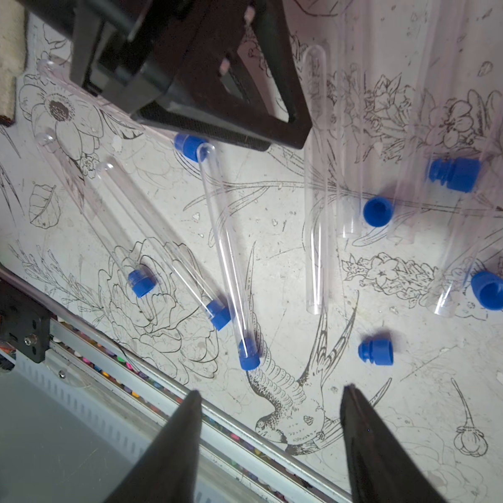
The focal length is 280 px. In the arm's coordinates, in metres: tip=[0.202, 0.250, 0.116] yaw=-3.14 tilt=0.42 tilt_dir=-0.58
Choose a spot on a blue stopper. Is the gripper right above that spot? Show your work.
Blue stopper: pixel (493, 292)
Going straight down, the gripper lands at: (330, 288)
Offset right in the picture ≈ 0.086 m
Offset up in the picture ≈ 0.017 m
Picture right, in the arm's axes = (cos(yaw), sin(yaw)) = (cos(-3.14), sin(-3.14)) = (-1.000, -0.002)
Picture up, in the arm's axes = (-sin(yaw), cos(yaw)) = (0.002, -1.000)
Move = offset right × picture right + offset up × picture up = 0.086 × (-1.000, -0.002) + 0.017 × (0.002, -1.000) = (-0.086, -0.017) m
Goal = tip + move = (0.202, 0.250) + (-0.086, -0.017) = (0.116, 0.233) m
Length of the move = √((-0.086)² + (-0.017)²) = 0.088 m
Lined up (within 0.02 m)? 0.088 ≥ 0.02, so no
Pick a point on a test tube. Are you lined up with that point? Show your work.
Test tube: pixel (315, 60)
Going straight down, the gripper lands at: (330, 288)
Offset right in the picture ≈ -0.016 m
Offset up in the picture ≈ 0.131 m
Picture right, in the arm's axes = (cos(yaw), sin(yaw)) = (cos(-3.14), sin(-3.14)) = (-1.000, -0.002)
Picture up, in the arm's axes = (-sin(yaw), cos(yaw)) = (0.002, -1.000)
Move = offset right × picture right + offset up × picture up = -0.016 × (-1.000, -0.002) + 0.131 × (0.002, -1.000) = (0.016, -0.131) m
Goal = tip + move = (0.202, 0.250) + (0.016, -0.131) = (0.218, 0.119) m
Length of the move = √(0.016² + (-0.131)²) = 0.132 m
Lined up (within 0.02 m)? 0.132 ≥ 0.02, so no
